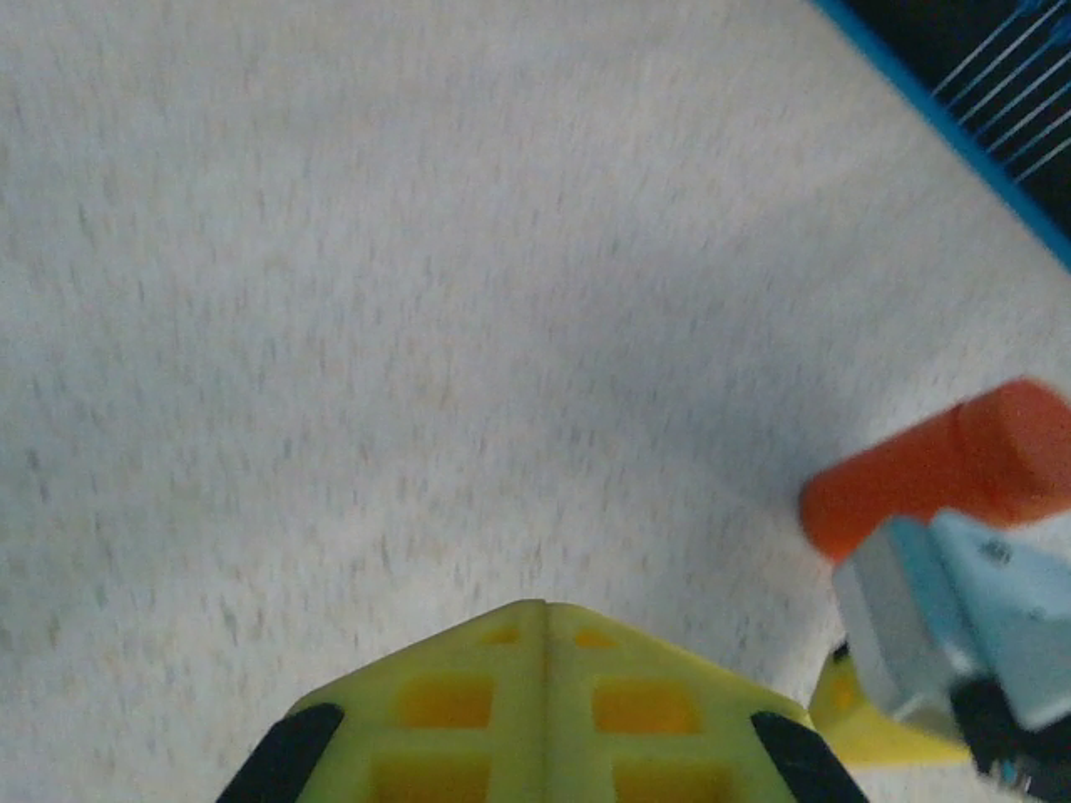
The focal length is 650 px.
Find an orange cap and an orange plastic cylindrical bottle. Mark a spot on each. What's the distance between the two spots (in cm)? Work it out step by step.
Orange cap: at (1016, 427), depth ~ 22.8 cm
Orange plastic cylindrical bottle: at (991, 459), depth ~ 23.0 cm
Offset across the image ~ 1.4 cm
Depth offset = 23.0 - 22.8 = 0.2 cm
Distance = sqrt(offset across the image**2 + depth offset**2) = sqrt(1.4**2 + 0.2**2) = 1.4 cm
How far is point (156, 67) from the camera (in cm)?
30.4
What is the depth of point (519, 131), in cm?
37.2
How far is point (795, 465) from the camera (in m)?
0.332
